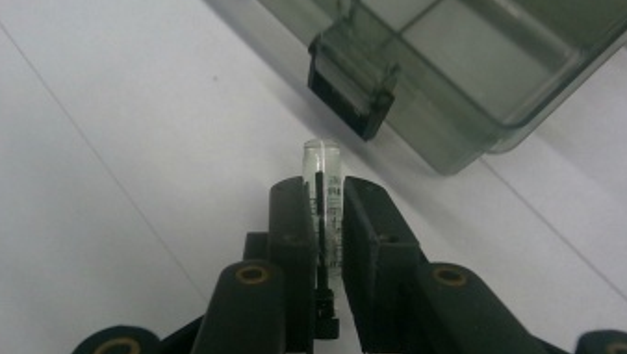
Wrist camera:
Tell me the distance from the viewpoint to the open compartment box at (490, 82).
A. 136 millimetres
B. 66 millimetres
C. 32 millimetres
A.

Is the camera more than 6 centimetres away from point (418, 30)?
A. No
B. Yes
B.

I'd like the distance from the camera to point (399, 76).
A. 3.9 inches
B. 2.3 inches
A.

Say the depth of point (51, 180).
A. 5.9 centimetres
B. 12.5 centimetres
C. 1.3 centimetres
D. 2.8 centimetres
B.

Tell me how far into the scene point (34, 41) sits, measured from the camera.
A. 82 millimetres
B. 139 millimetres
B.

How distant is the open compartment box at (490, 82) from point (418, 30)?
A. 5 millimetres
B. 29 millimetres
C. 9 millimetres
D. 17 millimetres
B.

